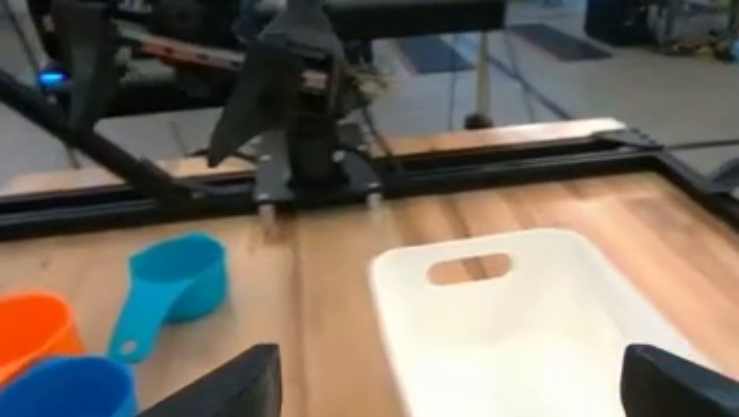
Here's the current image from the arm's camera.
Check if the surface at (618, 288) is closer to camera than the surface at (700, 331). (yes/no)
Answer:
Yes.
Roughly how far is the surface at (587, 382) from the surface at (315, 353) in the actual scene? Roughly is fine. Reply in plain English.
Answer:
Just about 187 mm.
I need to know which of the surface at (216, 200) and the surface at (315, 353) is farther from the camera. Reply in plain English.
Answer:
The farther one is the surface at (216, 200).
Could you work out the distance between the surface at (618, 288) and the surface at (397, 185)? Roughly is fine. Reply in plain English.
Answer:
Roughly 343 mm in a straight line.
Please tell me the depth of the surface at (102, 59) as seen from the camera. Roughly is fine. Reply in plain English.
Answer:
About 385 mm.
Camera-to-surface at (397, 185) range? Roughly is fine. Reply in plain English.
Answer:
Estimated at 668 mm.
